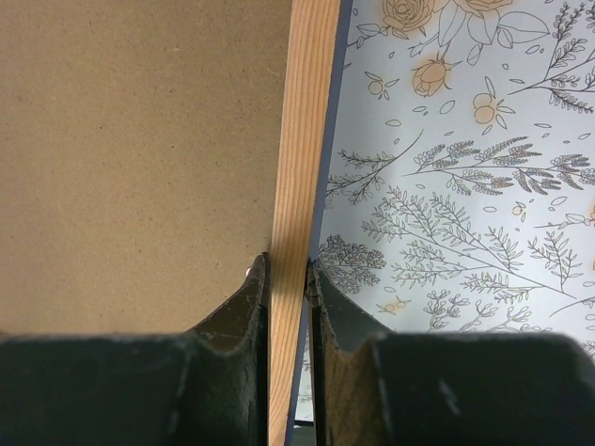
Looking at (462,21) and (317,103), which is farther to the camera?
(462,21)

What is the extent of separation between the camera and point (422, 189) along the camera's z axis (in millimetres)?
236

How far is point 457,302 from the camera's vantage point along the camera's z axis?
0.893 ft

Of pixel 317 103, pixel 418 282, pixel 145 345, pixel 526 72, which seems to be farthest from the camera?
pixel 418 282

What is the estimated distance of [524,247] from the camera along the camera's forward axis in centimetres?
24.4

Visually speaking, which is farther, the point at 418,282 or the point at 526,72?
the point at 418,282

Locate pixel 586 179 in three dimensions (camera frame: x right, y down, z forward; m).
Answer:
(0.173, -0.026, 0.218)

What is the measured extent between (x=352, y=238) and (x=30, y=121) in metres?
0.19

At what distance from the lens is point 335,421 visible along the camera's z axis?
0.227 feet

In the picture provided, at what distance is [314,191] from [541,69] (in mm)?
160

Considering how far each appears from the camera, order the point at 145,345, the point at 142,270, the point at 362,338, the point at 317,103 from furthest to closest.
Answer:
the point at 142,270 > the point at 317,103 > the point at 362,338 > the point at 145,345

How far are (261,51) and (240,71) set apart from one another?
0.033 feet

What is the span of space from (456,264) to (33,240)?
0.25m

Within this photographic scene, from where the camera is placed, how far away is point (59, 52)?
13.5cm

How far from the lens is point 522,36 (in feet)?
0.62

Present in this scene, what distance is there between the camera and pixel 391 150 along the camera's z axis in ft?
0.74

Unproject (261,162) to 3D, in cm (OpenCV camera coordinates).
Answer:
(-1.4, -2.3, 14.0)

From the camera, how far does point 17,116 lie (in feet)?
0.48

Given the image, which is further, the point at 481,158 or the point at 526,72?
the point at 481,158

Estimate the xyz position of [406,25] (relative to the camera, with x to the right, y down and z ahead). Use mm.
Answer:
(58, -105, 195)

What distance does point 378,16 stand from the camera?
195mm

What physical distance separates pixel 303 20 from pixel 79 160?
0.11 metres

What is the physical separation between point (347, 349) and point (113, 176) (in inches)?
5.04
